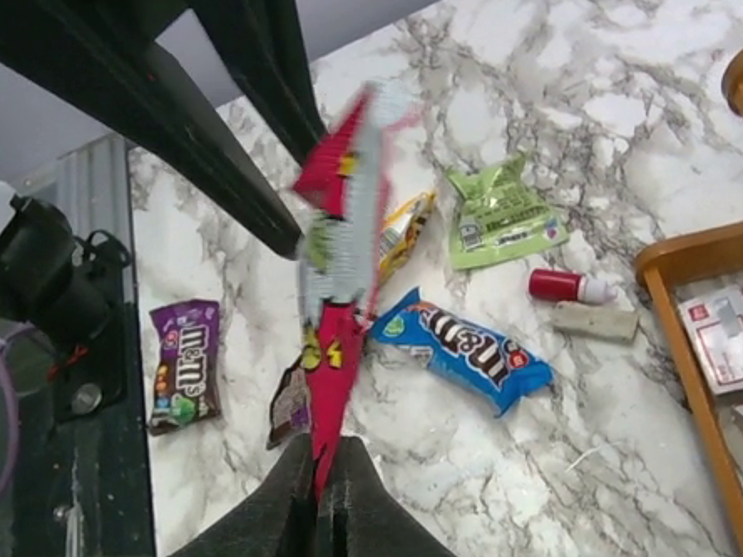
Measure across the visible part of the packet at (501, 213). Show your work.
Real span: about 7.3 cm
Opposite edges: (491, 167), (512, 258)
Span in the image = sqrt((512 - 491)^2 + (258 - 167)^2) = 93 px
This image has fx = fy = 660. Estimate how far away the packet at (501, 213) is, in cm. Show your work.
Depth = focal length * real span / span in the image = 660 * 7.3 / 93 = 51.8 cm
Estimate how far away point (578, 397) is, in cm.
43.0
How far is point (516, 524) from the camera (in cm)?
40.2
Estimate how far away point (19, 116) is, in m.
0.74
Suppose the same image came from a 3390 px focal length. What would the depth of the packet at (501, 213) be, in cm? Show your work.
Depth = focal length * real span / span in the image = 3390 * 7.3 / 93 = 266.1 cm
